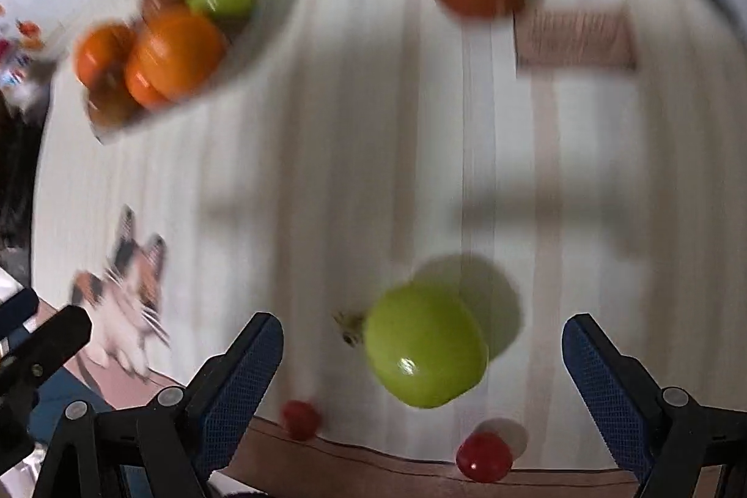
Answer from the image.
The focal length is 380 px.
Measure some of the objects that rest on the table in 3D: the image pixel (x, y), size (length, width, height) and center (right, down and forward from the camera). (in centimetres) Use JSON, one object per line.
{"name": "small red ball", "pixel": [483, 457], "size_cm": [2.8, 2.3, 2.8], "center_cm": [5.5, 10.8, 17.3]}
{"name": "small red ball", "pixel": [301, 421], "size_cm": [2.7, 1.9, 2.1], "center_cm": [-4.6, 10.6, 21.9]}

